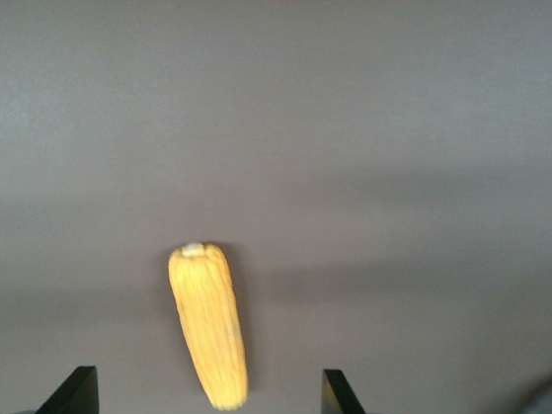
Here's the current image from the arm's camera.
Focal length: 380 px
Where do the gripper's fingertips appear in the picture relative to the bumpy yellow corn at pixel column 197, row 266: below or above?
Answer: below
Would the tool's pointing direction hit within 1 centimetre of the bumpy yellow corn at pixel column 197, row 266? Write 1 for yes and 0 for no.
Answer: 0
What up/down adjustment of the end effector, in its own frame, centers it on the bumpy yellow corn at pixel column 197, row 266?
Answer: up: 0.8 inches
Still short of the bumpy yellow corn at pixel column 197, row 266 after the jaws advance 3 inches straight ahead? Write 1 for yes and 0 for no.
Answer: 1
